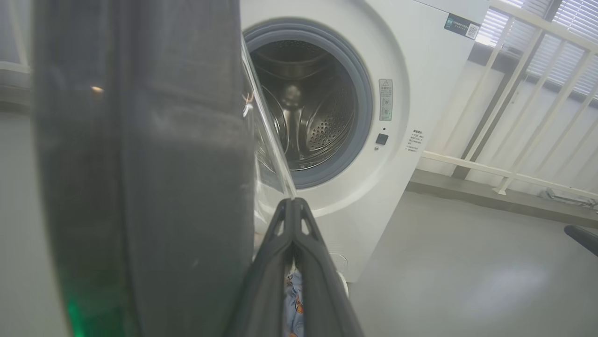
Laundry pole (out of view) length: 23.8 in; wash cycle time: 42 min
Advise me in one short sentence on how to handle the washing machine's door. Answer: Swing it gently by its edge, without forcing it, and keep the gripper clear of the opening.
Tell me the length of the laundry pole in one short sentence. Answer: The laundry pole is 23.8 in long.
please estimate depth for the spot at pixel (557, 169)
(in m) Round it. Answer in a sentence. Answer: The picture puts the spot at pixel (557, 169) at a depth of 1.4 m.
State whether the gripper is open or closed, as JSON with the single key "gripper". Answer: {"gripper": "closed"}
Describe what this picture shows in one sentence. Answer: A gripper is in front of a white front-loading washing machine with its metal drum visible, on a grey floor with a white railing behind it.
